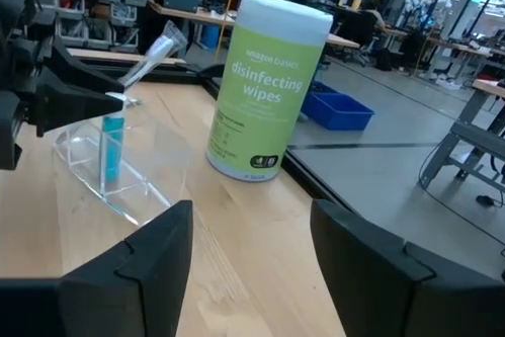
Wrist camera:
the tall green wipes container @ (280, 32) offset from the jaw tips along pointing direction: 0.259 m
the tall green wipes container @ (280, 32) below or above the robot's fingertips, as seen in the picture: above
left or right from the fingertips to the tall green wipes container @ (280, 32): right
